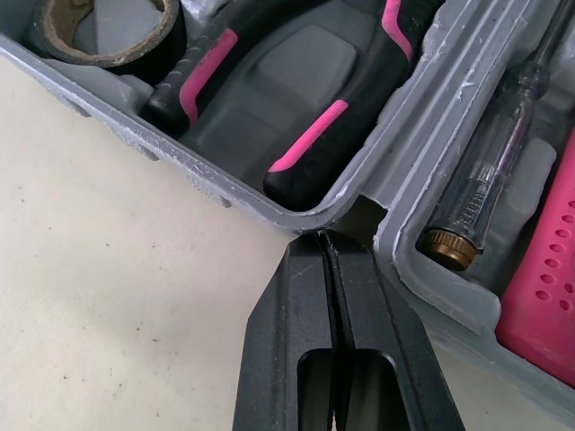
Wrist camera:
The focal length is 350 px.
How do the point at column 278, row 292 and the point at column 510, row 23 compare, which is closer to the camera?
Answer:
The point at column 278, row 292
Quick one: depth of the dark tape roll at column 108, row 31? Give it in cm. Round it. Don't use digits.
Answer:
Ten centimetres
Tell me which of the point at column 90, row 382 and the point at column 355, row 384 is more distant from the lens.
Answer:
The point at column 90, row 382
